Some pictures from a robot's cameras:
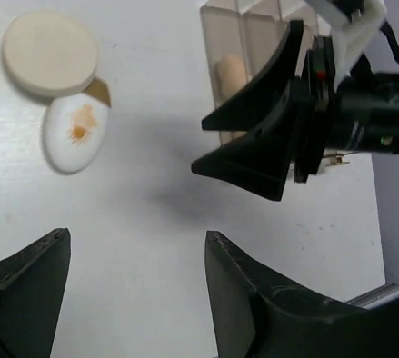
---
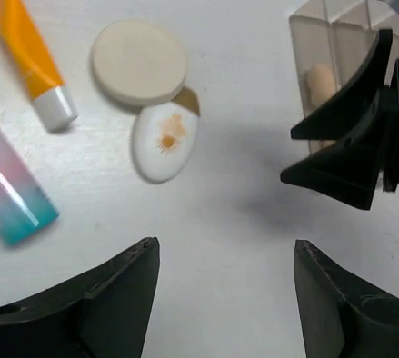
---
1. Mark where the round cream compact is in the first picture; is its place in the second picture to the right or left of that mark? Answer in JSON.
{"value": "right"}
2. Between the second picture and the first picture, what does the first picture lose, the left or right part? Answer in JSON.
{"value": "left"}
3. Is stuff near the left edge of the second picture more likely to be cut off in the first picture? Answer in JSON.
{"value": "yes"}
